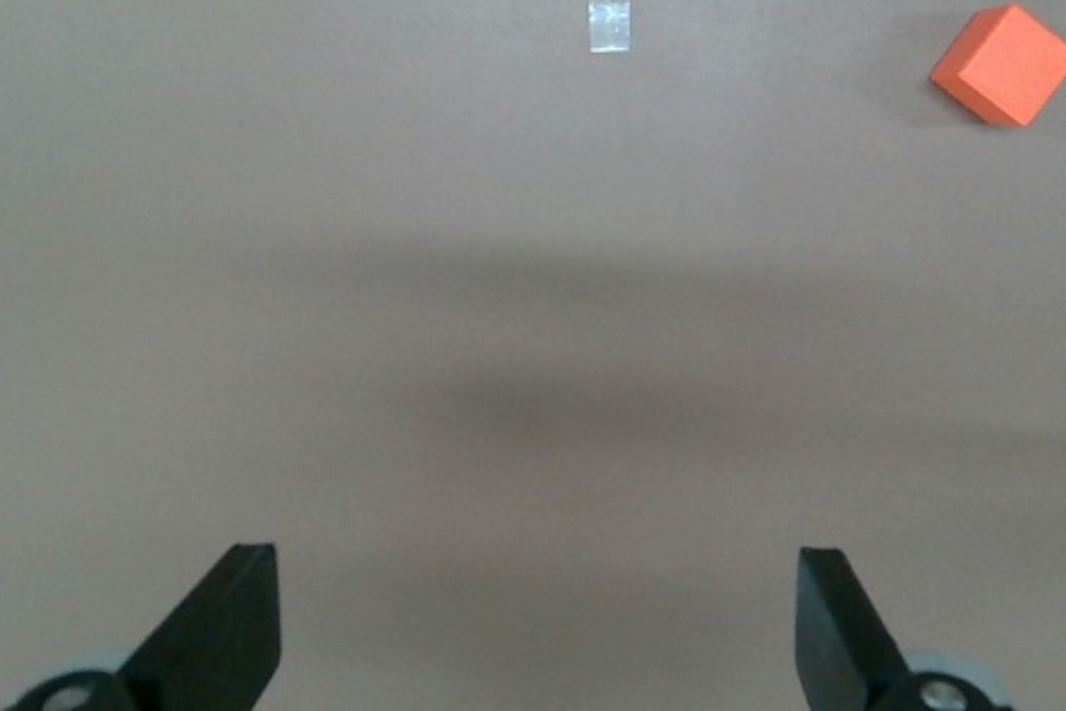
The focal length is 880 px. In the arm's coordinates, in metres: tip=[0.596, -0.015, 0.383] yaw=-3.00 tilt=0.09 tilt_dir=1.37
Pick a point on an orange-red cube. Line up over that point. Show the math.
Orange-red cube: pixel (1005, 64)
Where the gripper would land: (597, 227)
Error right in the picture ≈ 0.229 m
Error up in the picture ≈ 0.094 m
Picture right, in the arm's axes = (cos(yaw), sin(yaw)) = (cos(-3.00), sin(-3.00)) = (-0.990, -0.141)
Picture up, in the arm's axes = (-sin(yaw), cos(yaw)) = (0.141, -0.990)
Move = error right × picture right + error up × picture up = 0.229 × (-0.990, -0.141) + 0.094 × (0.141, -0.990) = (-0.213, -0.125) m
New position = tip + move = (0.596, -0.015) + (-0.213, -0.125) = (0.383, -0.140) m
Length of the move = √((-0.213)² + (-0.125)²) = 0.247 m
Already lined up (within 0.02 m)? 0.247 ≥ 0.02, so no
